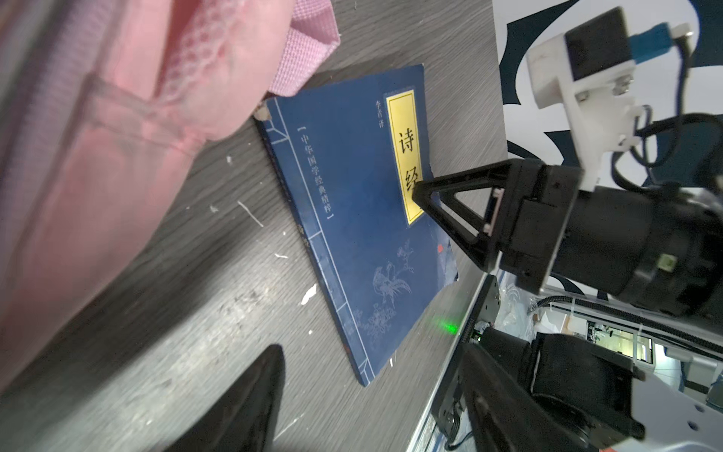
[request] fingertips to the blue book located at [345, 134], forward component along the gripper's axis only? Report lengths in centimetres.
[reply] About 9.0 cm along the axis.
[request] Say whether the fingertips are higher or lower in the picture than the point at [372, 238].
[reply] The fingertips are lower in the picture.
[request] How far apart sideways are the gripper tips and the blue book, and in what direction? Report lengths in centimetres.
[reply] For the blue book: 1.2 cm left.
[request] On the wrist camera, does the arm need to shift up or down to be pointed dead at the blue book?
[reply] That's a move up.
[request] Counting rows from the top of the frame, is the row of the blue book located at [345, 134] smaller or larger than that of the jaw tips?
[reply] The row number is smaller for the blue book located at [345, 134].
